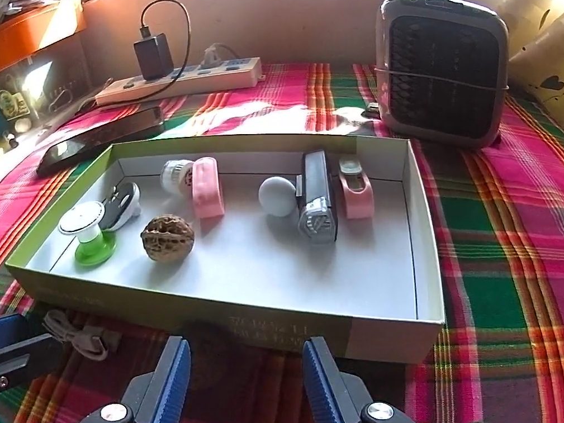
To centre the shallow green-and-white box at pixel (368, 291) in view, should the wrist camera pan left or right?
[a] left [b] right
Answer: b
If the robot was trying to centre the shallow green-and-white box at pixel (368, 291), did its aim overshoot to the left?
[a] yes [b] no
Answer: a
